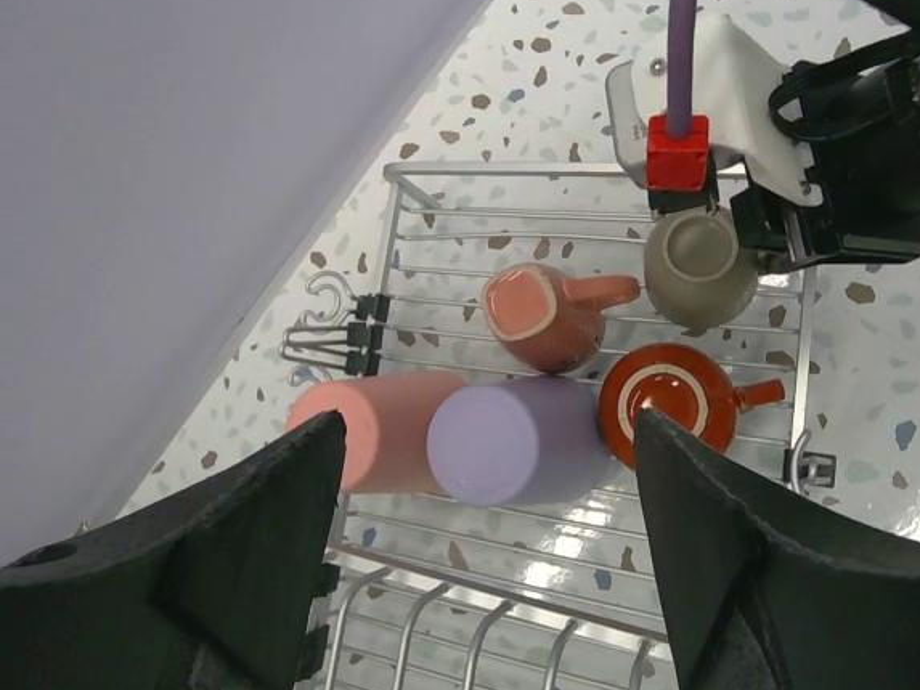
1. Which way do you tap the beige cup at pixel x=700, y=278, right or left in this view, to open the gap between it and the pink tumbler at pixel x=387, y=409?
right
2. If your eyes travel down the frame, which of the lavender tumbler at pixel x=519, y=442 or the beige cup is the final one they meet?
the lavender tumbler
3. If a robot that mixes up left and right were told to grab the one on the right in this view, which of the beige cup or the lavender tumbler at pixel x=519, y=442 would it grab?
the lavender tumbler
